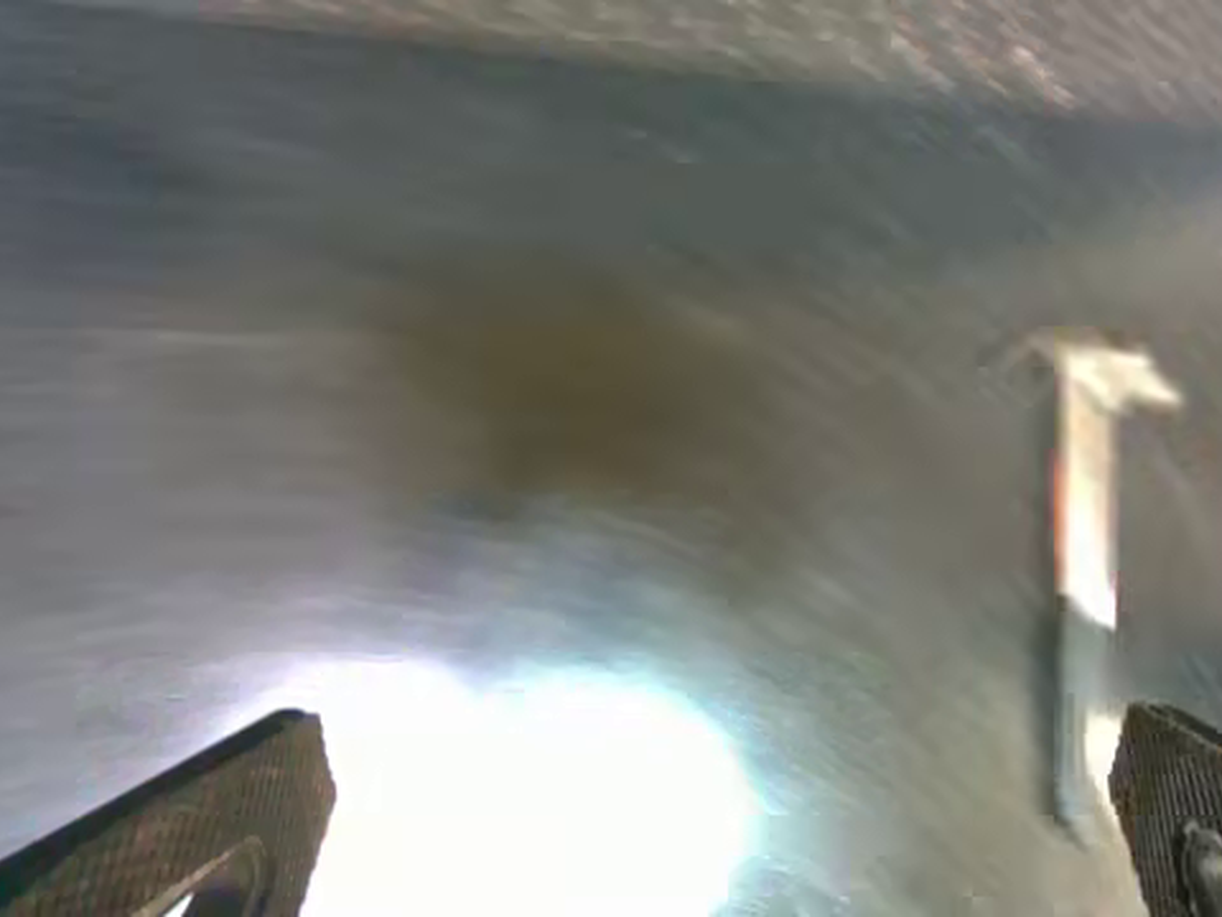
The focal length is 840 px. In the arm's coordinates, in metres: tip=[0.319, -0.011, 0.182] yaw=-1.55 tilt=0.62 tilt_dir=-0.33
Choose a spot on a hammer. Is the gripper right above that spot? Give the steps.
Hammer: pixel (1083, 574)
Where the gripper would land: (595, 601)
Gap right in the image ~ 0.185 m
Gap up in the image ~ 0.011 m
Image right, in the arm's axes = (cos(yaw), sin(yaw)) = (cos(-1.55), sin(-1.55)) = (0.021, -1.000)
Image up, in the arm's axes = (-sin(yaw), cos(yaw)) = (1.000, 0.021)
Move = gap right * image right + gap up * image up = 0.185 * (0.021, -1.000) + 0.011 * (1.000, 0.021) = (0.015, -0.185) m
Target = tip + move = (0.319, -0.011) + (0.015, -0.185) = (0.334, -0.196) m
Distance to move = sqrt(0.015**2 + (-0.185)**2) = 0.186 m
Lined up (within 0.02 m)? 0.186 >= 0.02, so no
